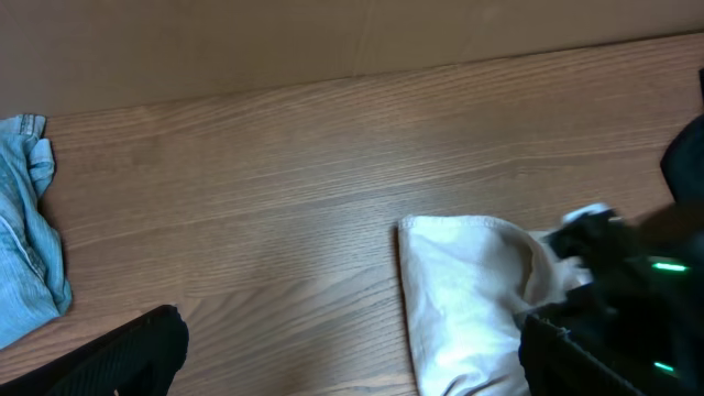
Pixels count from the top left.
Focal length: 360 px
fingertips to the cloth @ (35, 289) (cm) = 42.2
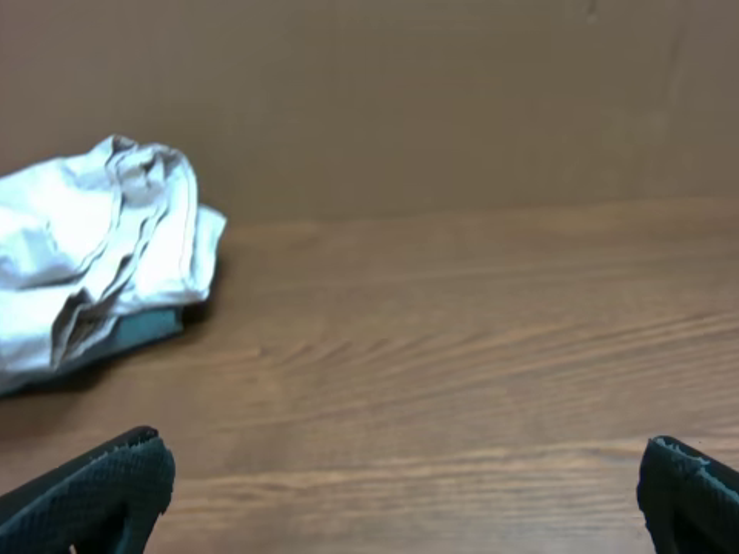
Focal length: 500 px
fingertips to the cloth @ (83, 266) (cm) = 35.9
